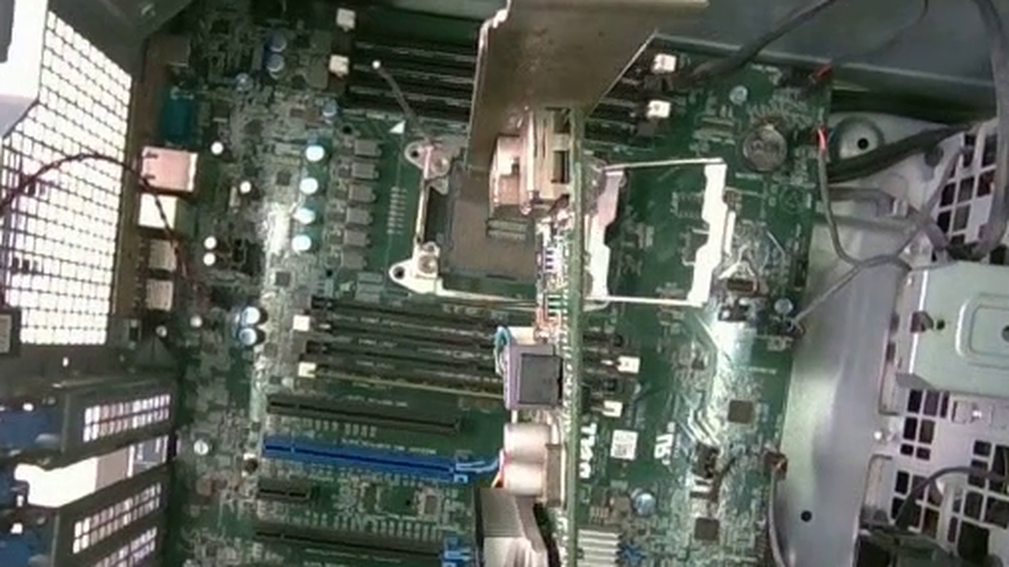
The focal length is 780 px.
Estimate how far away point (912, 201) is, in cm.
38.7
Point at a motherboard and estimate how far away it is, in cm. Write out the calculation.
Position in the image: (345, 328)
Endpoints: (159, 334), (781, 406)
Apparent span = √((781 - 159)² + (406 - 334)²) = 626 px
Physical span ≈ 29.5 cm
Distance = focal length · physical span / apparent span = 780 · 29.5 / 626 = 36.8 cm
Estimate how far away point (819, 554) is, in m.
0.392
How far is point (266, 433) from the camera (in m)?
0.368
